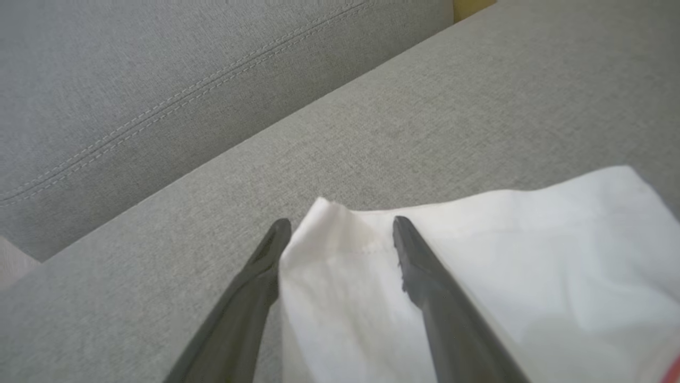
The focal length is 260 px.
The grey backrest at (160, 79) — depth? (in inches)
8.1 inches

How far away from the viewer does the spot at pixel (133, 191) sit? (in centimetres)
21.7 centimetres

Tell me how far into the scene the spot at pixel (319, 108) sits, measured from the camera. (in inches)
6.3 inches

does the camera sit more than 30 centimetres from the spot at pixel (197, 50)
no

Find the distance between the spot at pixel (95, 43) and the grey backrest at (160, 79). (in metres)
0.072 metres

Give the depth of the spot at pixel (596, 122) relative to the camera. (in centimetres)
11.4 centimetres

